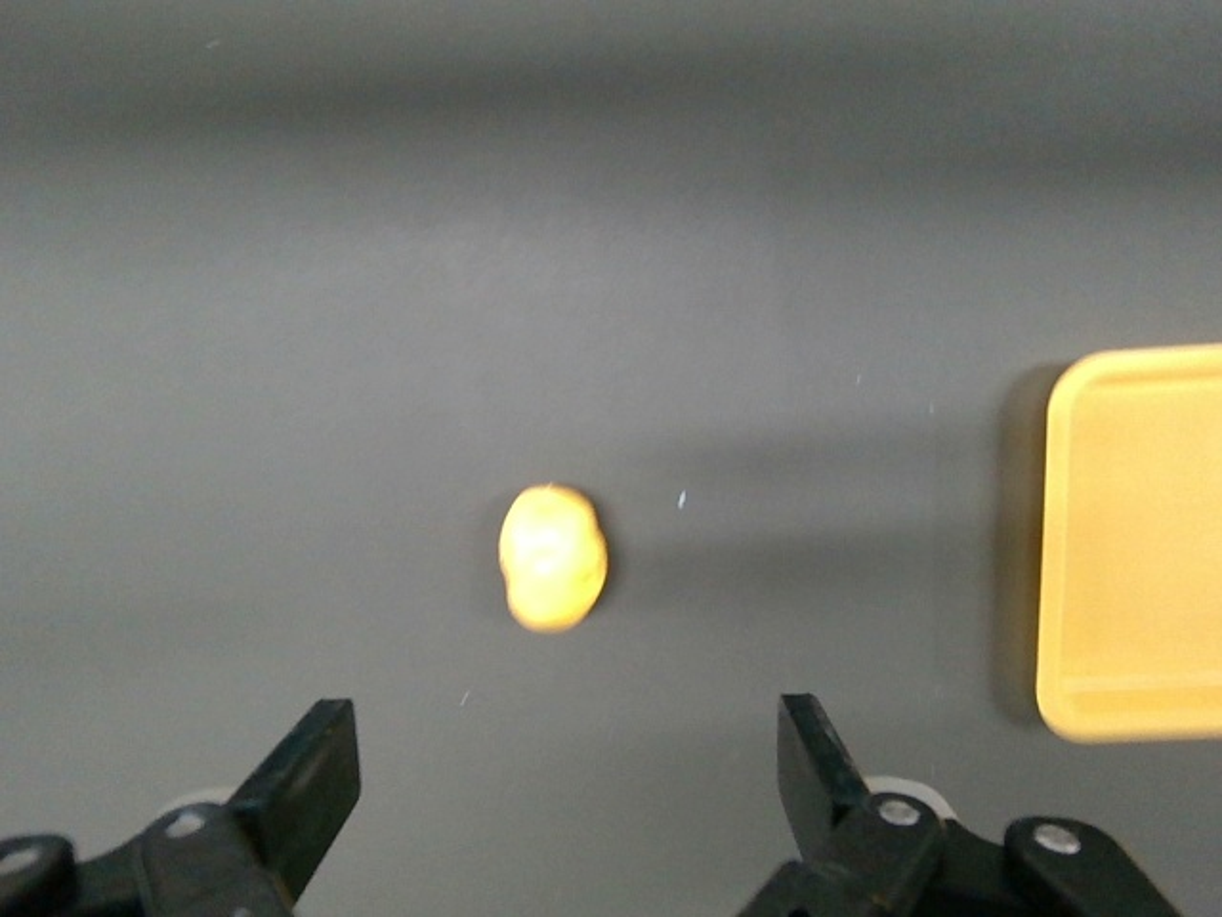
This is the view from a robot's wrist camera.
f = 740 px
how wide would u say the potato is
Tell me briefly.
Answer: The potato is approximately 2.8 inches in width.
